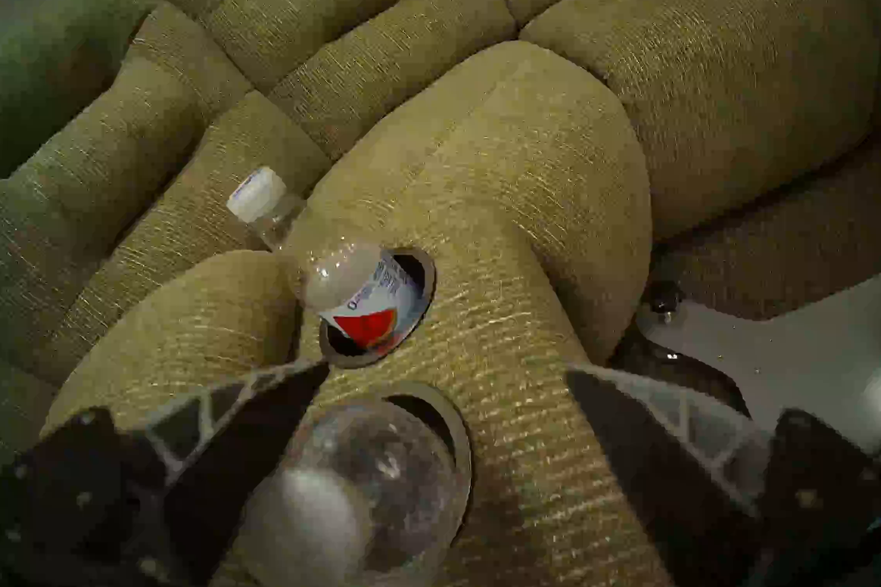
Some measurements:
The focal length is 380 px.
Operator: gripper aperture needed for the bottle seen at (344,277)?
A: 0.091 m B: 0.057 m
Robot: B: 0.057 m
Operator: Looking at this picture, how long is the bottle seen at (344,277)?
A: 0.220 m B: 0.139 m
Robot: B: 0.139 m
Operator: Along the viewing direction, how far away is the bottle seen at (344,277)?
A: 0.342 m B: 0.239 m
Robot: B: 0.239 m
